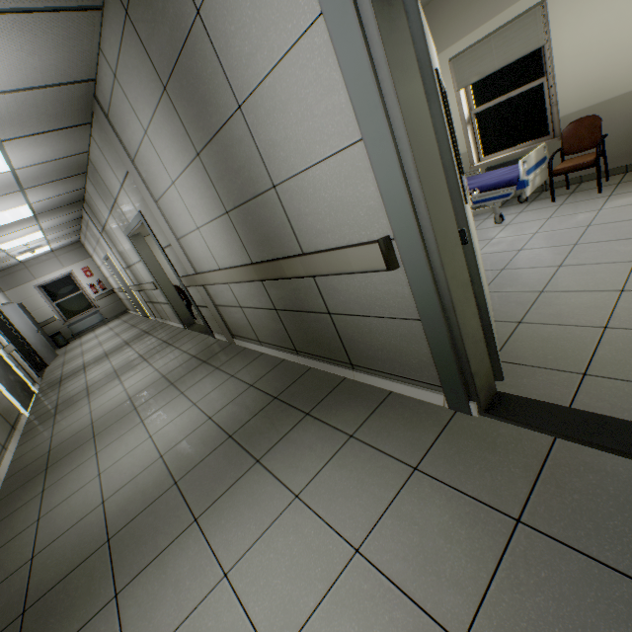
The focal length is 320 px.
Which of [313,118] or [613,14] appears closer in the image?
[313,118]

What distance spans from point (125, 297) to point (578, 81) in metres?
13.3

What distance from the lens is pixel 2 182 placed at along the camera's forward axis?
14.7 ft

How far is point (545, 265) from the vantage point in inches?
121

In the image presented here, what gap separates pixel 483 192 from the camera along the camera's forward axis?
14.7 ft

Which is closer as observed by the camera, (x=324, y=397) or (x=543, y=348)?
(x=543, y=348)

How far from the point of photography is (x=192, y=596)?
5.19 ft

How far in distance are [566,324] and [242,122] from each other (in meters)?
2.58

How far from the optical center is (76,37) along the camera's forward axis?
255 centimetres

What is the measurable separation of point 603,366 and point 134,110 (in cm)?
418

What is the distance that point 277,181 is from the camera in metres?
2.04

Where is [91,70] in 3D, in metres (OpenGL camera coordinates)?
(-2.15, 2.34, -3.02)

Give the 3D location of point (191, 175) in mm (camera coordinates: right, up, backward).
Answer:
(-1128, 1271, -2854)

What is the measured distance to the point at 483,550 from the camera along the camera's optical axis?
1.27 metres

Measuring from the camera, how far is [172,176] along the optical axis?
10.3ft

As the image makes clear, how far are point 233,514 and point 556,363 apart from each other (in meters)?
2.19

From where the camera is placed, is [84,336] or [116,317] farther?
[116,317]

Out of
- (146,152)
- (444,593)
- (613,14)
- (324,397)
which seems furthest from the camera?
(613,14)

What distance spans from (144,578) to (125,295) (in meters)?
11.5

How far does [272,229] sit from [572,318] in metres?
2.27

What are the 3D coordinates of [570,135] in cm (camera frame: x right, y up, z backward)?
(357, 253, -443)

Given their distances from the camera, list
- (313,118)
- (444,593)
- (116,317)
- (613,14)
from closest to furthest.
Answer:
(444,593)
(313,118)
(613,14)
(116,317)

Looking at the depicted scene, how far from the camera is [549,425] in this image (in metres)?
1.60
